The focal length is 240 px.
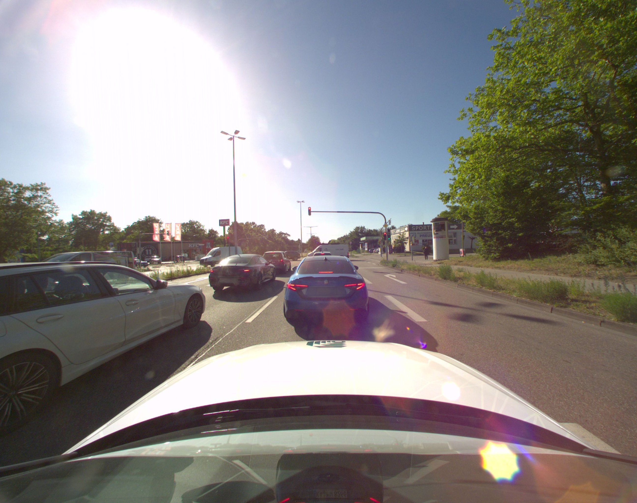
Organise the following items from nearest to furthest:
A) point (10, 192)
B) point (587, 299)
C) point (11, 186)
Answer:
point (587, 299) → point (10, 192) → point (11, 186)

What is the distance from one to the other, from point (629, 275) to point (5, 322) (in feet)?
46.5

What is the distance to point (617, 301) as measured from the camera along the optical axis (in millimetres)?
4565

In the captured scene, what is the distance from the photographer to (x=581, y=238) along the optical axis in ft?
34.1

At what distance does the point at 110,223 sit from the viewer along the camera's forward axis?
256ft

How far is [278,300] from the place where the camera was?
24.4 ft

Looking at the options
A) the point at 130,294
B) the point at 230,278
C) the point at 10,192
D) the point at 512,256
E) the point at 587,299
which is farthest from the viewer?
the point at 10,192

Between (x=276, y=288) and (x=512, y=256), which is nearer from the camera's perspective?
(x=276, y=288)

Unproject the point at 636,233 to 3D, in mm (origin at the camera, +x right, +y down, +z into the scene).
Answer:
(11188, -597, 8512)

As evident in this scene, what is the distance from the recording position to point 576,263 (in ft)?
34.2

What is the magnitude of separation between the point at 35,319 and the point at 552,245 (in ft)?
61.4

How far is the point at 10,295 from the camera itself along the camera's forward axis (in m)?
2.18

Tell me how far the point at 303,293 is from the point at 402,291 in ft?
17.6

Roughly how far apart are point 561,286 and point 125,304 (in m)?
9.32

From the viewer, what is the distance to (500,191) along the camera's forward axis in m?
14.0

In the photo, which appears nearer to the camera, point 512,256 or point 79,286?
point 79,286

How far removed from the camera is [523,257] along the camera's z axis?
13891 millimetres

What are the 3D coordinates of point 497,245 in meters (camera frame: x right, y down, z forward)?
(11.11, -0.28, 15.15)

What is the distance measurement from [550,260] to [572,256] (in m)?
1.14

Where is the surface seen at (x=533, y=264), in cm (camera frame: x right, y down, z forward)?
(1052, 70, 1189)

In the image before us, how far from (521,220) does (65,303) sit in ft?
56.3

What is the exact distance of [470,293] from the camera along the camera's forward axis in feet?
27.6

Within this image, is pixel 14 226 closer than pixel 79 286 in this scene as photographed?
No
